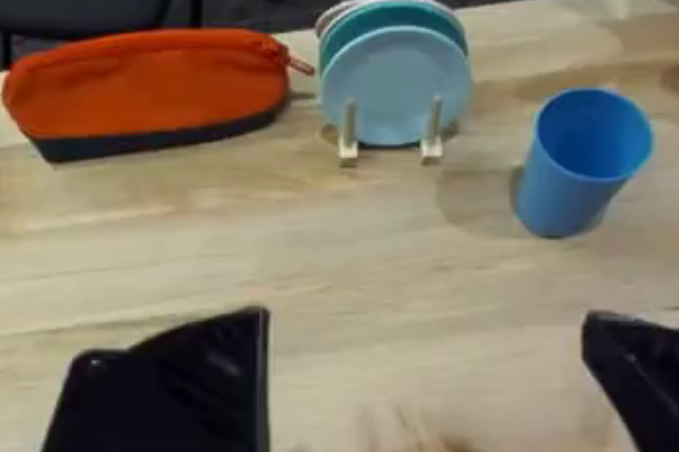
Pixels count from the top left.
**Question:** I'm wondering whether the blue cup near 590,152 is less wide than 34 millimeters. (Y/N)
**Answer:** N

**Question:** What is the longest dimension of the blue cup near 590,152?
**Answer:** 112 millimeters

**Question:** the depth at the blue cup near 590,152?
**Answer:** 523 millimeters

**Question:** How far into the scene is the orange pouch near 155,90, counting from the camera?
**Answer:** 575 millimeters

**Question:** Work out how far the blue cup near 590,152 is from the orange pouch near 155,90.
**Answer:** 338 millimeters

